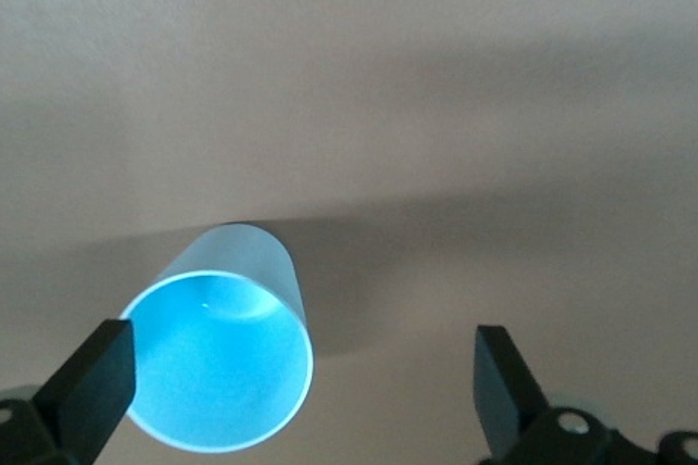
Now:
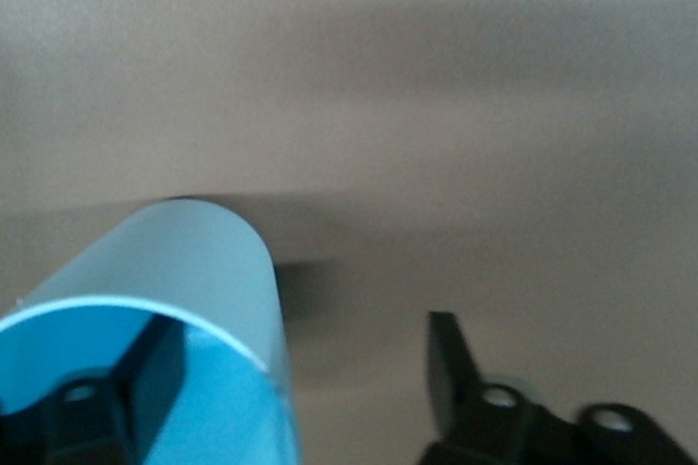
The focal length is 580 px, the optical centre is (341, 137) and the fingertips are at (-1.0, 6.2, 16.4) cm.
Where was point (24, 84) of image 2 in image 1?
[130, 125]
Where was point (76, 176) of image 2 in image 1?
[160, 203]
